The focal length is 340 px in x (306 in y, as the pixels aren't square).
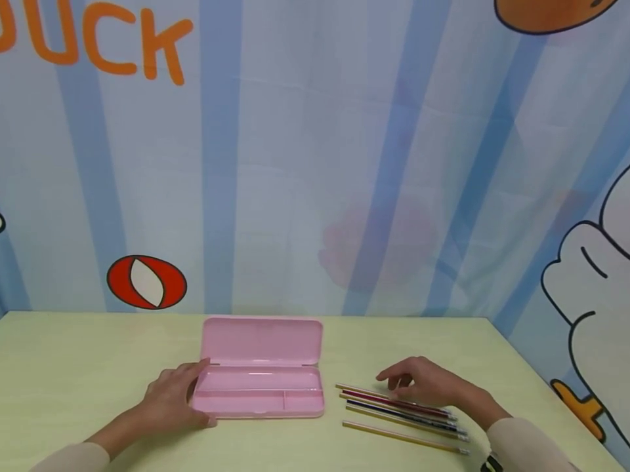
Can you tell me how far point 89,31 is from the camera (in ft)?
1.371

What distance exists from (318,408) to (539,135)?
24.40 inches

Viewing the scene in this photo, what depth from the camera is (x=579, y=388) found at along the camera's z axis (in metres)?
0.586

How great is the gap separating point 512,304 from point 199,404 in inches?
25.05

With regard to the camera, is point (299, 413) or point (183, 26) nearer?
point (183, 26)

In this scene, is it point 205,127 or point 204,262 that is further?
point 204,262

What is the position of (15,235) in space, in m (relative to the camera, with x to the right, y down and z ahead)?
(-0.499, -0.001, 0.550)

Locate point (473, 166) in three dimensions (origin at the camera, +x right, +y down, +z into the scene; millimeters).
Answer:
(285, -139, 621)

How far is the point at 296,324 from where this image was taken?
582 mm

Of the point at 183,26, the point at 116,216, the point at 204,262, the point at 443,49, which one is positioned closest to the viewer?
the point at 183,26

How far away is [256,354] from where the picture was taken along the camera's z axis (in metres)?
0.574

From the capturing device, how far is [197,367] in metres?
0.532

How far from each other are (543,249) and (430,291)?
228mm

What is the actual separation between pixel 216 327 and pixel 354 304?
30.1 centimetres

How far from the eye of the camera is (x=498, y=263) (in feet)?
2.384

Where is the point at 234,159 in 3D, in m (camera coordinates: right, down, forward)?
(-0.127, -0.133, 0.530)

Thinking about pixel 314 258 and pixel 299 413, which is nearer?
pixel 299 413

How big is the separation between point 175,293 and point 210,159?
0.302m

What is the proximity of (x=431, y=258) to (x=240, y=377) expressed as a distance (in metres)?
0.445

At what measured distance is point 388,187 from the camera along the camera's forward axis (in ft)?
1.947

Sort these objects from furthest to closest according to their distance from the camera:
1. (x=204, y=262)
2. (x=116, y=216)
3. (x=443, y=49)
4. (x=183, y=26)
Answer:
(x=204, y=262), (x=116, y=216), (x=443, y=49), (x=183, y=26)

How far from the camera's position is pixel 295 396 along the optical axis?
526 mm

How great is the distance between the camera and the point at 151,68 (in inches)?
17.64
